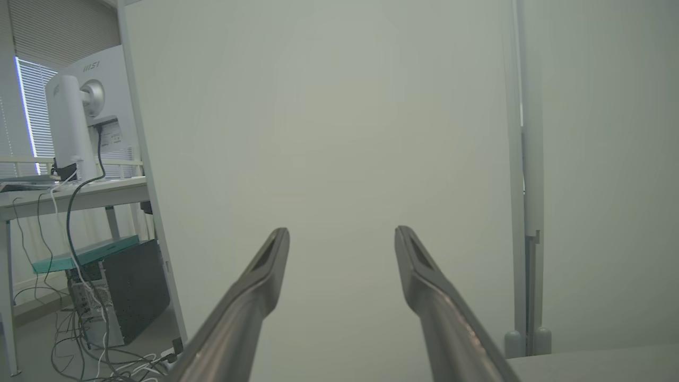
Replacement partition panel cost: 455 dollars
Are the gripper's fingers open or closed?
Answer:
Open, with a gap between them.
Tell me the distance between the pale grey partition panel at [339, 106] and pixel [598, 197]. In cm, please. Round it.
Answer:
About 63cm
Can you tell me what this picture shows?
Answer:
Two gripper fingers point towards large pale partition panels, with a desk holding a monitor seen from behind, a dark computer case and tangled cables on the left.
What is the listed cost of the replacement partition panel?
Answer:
455 dollars
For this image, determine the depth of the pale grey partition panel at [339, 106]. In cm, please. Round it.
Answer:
About 63cm
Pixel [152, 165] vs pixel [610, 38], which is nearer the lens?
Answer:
Pixel [610, 38]
